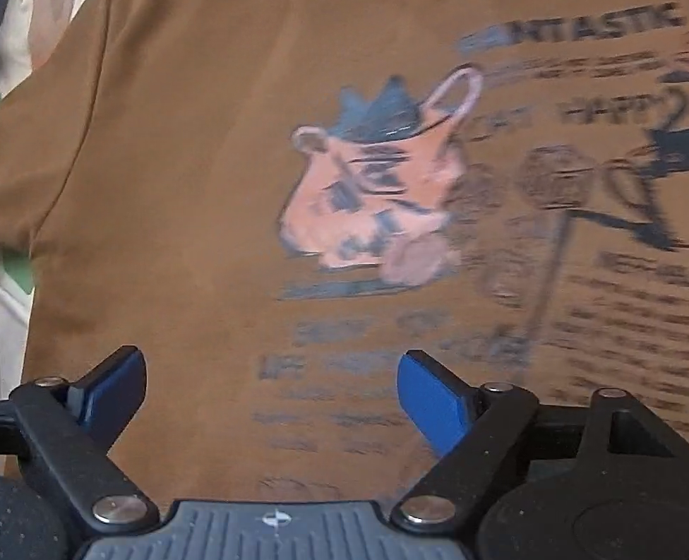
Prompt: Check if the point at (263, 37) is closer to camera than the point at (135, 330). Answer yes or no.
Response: no

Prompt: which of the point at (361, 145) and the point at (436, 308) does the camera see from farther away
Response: point at (361, 145)

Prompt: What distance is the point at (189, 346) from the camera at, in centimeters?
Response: 21.4

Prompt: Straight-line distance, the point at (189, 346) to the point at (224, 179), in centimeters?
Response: 8.1

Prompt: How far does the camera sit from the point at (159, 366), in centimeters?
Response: 21.6

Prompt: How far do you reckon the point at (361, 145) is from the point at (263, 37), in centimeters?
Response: 10.3

